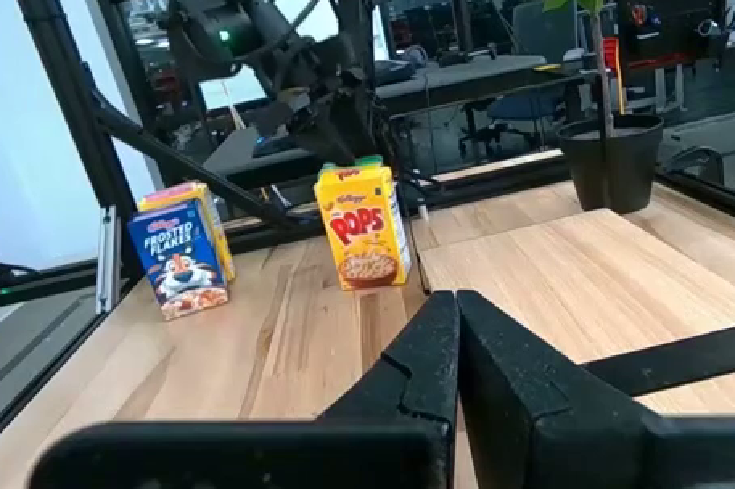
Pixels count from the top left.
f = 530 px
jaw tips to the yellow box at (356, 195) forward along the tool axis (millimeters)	407
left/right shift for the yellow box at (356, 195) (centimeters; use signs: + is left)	+7.1
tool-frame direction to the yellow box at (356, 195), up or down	down
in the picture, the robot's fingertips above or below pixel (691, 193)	below
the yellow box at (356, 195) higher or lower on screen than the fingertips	higher
